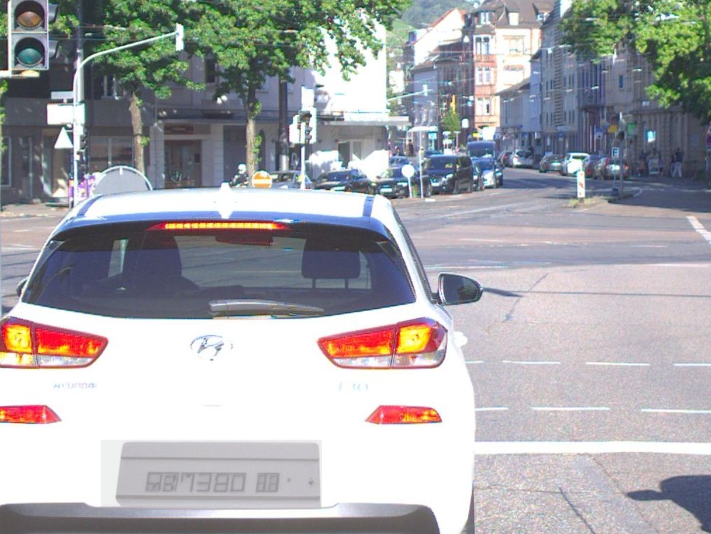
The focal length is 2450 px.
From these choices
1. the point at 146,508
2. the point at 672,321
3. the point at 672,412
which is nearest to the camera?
the point at 146,508

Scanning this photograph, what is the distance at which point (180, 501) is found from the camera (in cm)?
802

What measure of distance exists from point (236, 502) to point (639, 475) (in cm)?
471

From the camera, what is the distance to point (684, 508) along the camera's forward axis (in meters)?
11.3

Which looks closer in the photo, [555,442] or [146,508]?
[146,508]

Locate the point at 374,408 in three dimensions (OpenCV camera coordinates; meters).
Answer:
(0.06, 0.46, 8.11)

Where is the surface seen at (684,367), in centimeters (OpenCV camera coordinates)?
(270, 82, 2002)

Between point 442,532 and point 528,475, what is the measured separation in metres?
4.61

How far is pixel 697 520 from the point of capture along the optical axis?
1101 centimetres

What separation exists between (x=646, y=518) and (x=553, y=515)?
17.1 inches

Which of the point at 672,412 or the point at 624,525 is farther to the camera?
the point at 672,412

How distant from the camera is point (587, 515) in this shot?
11.1 meters

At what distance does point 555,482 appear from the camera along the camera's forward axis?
12204mm

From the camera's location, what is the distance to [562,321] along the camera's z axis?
25.6 meters

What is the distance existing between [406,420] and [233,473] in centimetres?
60

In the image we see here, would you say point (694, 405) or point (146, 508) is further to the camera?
point (694, 405)

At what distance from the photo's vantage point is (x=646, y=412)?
15953 mm

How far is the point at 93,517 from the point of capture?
8.06m

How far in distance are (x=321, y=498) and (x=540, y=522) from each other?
2.97m

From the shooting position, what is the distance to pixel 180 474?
8.11 meters

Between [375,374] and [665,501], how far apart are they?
3.74 meters

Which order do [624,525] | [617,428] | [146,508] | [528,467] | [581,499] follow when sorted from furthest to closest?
1. [617,428]
2. [528,467]
3. [581,499]
4. [624,525]
5. [146,508]

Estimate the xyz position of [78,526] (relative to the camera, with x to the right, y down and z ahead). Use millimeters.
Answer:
(-919, 852, 8130)
